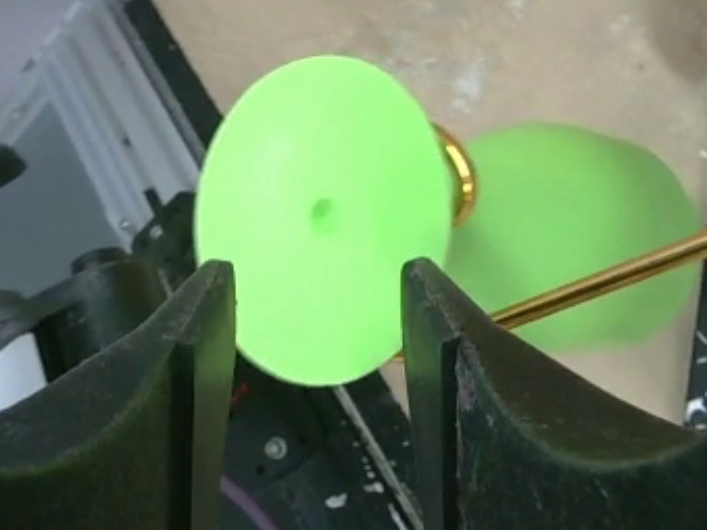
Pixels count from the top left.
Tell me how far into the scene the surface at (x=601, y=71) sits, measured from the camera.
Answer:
The depth is 43.2 centimetres.
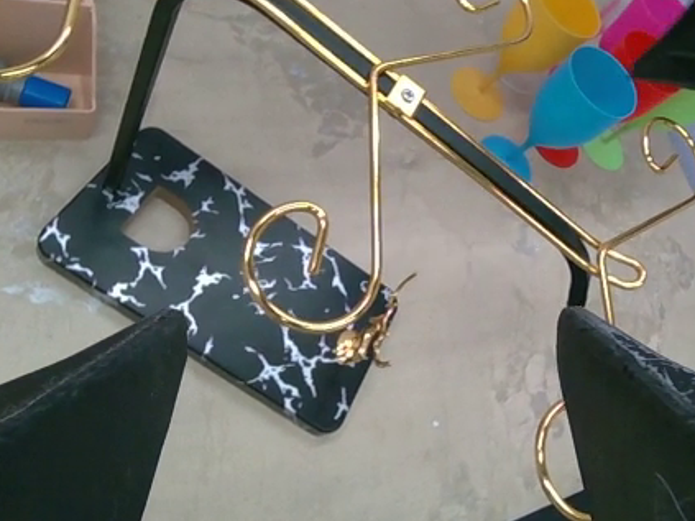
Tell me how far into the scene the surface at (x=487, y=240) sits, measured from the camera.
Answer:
The depth is 66.8 centimetres.
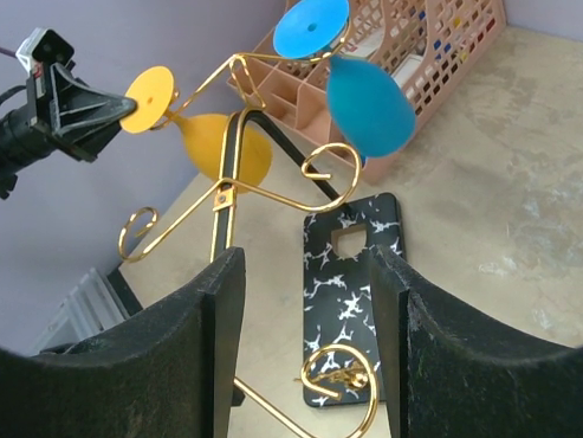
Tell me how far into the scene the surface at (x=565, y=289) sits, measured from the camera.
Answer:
The depth is 47.9 centimetres.
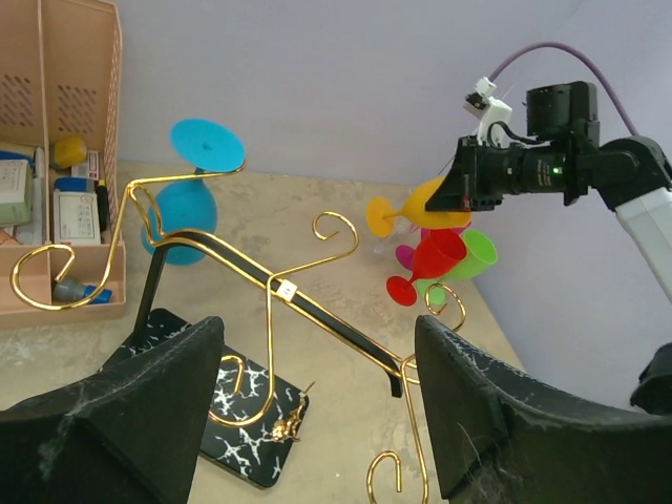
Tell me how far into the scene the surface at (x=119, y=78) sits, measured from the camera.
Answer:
The depth is 51.7 centimetres.
